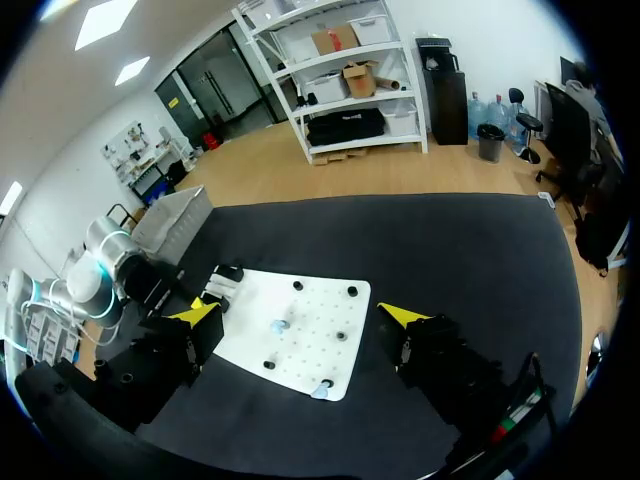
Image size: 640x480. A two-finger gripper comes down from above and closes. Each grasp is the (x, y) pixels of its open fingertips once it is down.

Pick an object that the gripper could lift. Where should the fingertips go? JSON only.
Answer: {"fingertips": [[325, 369], [330, 398]]}

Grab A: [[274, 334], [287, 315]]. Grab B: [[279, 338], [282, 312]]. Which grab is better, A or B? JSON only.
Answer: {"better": "B", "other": "slips"}

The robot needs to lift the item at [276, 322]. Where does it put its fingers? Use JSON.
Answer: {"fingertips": [[280, 314], [280, 335]]}

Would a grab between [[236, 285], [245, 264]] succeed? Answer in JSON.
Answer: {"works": true}

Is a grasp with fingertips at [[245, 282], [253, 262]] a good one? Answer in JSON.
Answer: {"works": false, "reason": "slips"}

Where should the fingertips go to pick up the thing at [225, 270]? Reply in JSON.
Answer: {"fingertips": [[225, 283], [232, 264]]}

